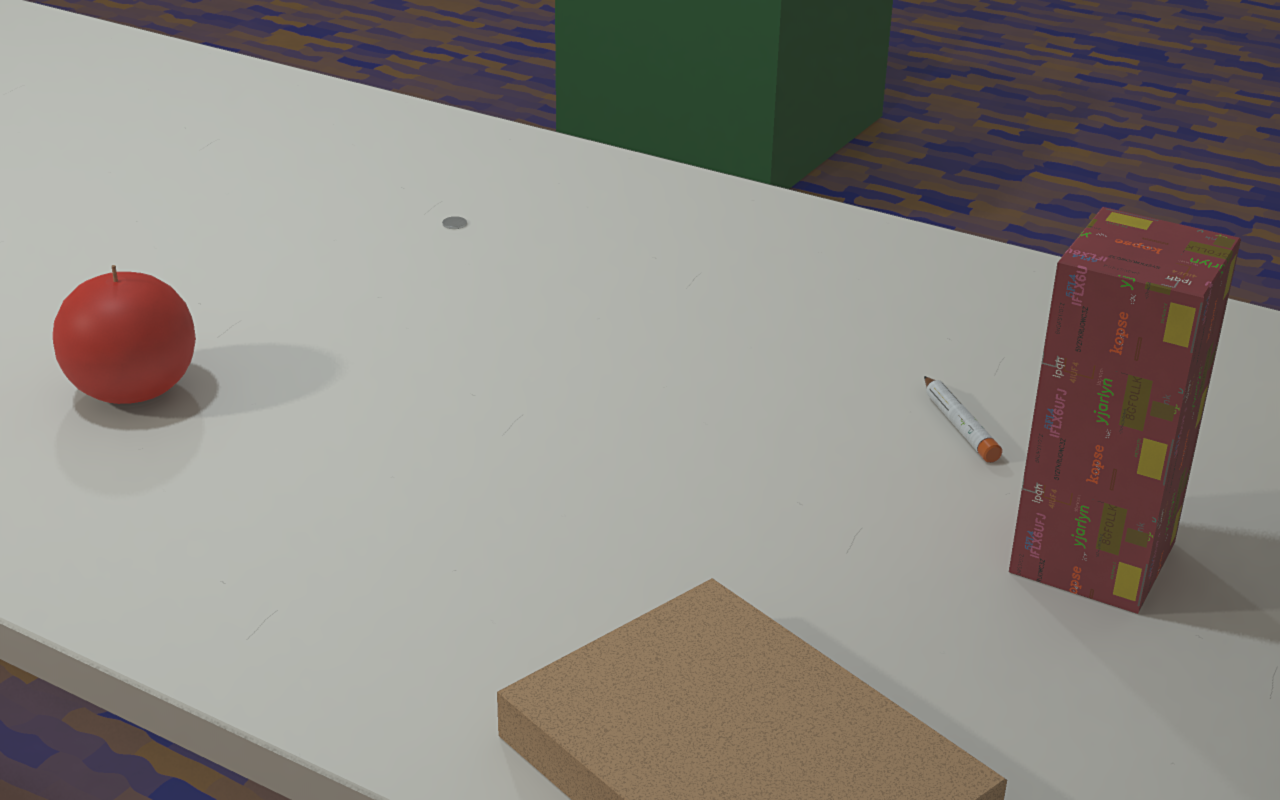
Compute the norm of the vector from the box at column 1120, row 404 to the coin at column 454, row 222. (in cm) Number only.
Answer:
59.0
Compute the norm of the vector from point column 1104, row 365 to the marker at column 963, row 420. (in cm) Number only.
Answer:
20.1
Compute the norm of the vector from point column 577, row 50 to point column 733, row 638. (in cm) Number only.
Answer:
225.3
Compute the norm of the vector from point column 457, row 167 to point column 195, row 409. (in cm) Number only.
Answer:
39.4
